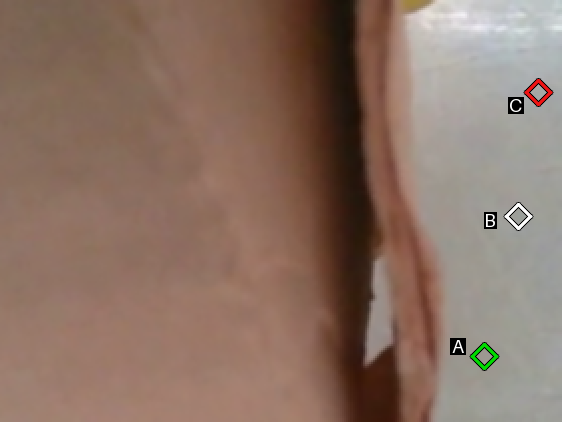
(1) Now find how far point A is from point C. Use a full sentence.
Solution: The distance of point C from point A is about 0.071 metres.
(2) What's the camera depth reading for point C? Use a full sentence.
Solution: Relative to the camera, point C sits at a depth of 0.204 metres.
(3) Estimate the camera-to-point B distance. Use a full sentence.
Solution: Point B appears at a camera distance of 0.196 metres.
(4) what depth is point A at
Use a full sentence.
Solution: Point A appears at a camera distance of 0.187 metres.
